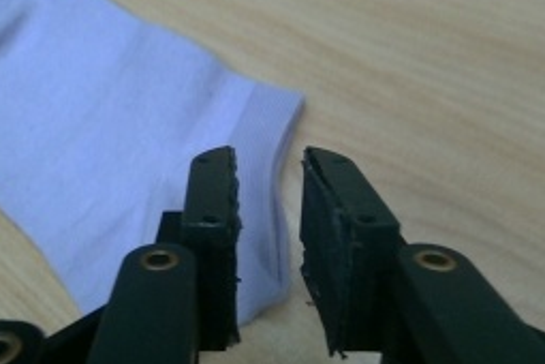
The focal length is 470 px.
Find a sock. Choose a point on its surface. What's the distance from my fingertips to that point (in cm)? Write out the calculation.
Where the fingertips would meet: pixel (264, 183), depth ≈ 11.2 cm
Sock: pixel (67, 99), depth ≈ 16.4 cm
Ahead = object depth - fingertip depth = 16.4 - 11.2 = 5.2 cm
Right of the fingertips ≈ -6.6 cm
Down from the fingertips ≈ -2.6 cm
Straight-line distance = √(ahead² + right² + down²) = √(5.2² + (-6.6)² + (-2.6)²) = 8.8 cm
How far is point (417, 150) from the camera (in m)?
0.138
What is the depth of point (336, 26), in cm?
16.4
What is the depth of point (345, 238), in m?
0.072
